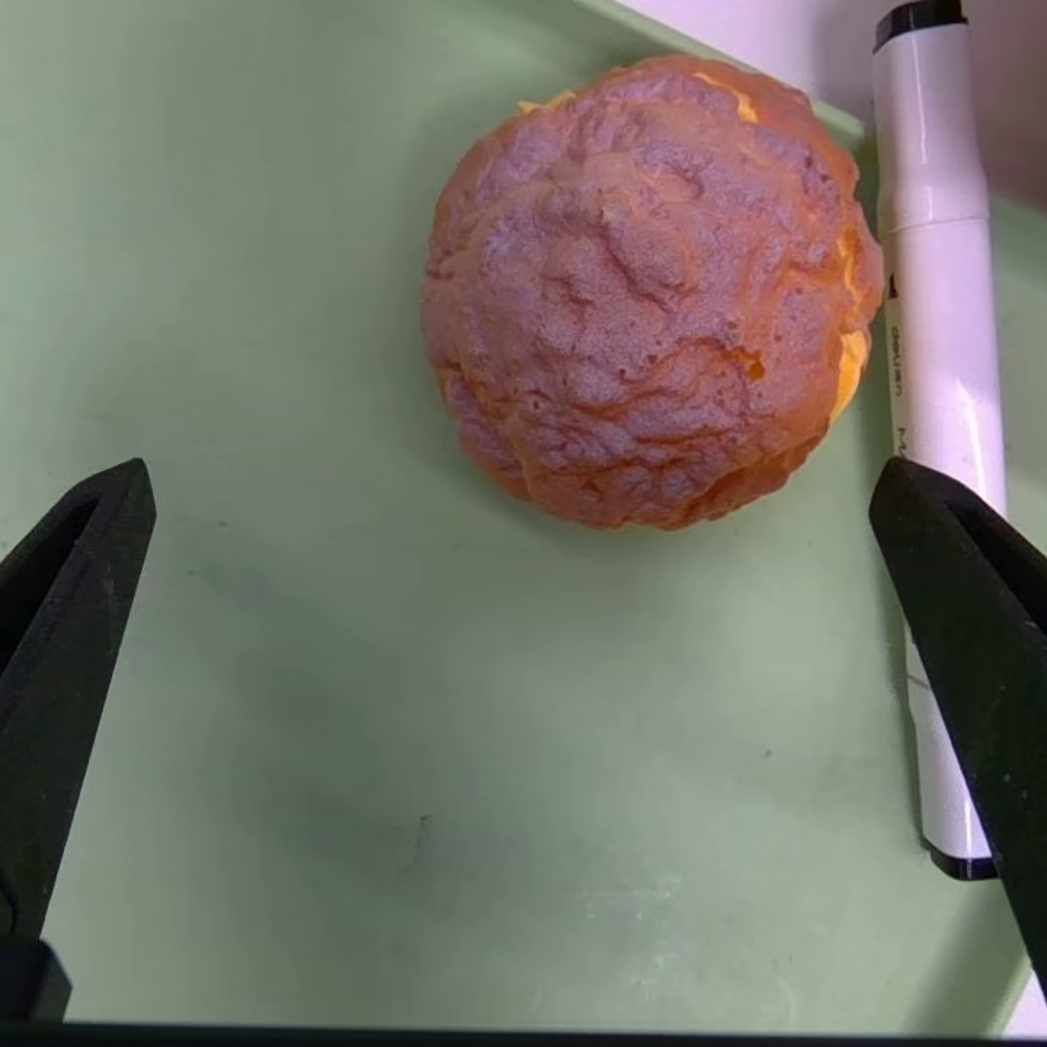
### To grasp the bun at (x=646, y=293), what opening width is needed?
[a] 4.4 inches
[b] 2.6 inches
b

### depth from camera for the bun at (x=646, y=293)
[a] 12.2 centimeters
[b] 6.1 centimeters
a

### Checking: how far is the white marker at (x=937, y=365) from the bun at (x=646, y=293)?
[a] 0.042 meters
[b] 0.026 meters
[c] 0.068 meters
c

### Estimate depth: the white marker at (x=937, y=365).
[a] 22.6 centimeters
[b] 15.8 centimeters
b

